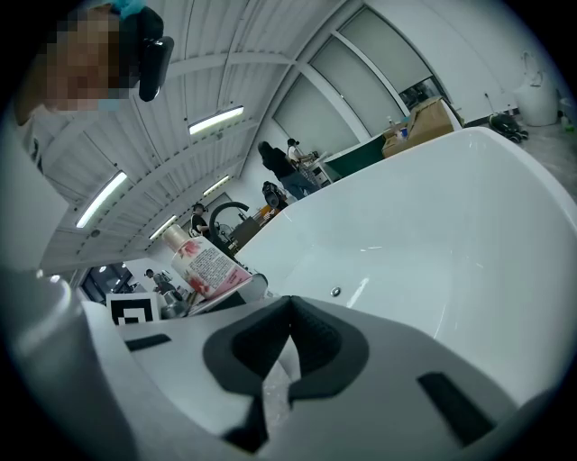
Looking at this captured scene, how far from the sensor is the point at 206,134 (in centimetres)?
248.6

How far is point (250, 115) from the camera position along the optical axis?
3019 millimetres

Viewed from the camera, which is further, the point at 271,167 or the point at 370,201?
the point at 271,167

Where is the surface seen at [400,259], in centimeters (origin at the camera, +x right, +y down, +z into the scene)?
(56.9, 15.4, 58.2)

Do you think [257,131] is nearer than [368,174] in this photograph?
No

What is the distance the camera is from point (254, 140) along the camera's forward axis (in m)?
4.266

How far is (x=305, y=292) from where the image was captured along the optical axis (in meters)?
0.899

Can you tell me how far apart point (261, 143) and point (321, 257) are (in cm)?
198.4

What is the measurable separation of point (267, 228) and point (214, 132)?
10.465 feet

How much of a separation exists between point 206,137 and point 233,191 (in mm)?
2898

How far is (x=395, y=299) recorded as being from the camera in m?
0.466

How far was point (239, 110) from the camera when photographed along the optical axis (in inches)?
83.96

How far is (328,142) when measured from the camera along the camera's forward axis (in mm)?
2932

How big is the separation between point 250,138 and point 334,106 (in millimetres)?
2985

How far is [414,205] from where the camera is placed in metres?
0.476

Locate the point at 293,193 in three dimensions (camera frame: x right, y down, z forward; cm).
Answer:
(5.1, -63.2, 227.1)

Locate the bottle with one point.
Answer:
[202, 266]

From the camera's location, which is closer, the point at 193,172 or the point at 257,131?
the point at 193,172
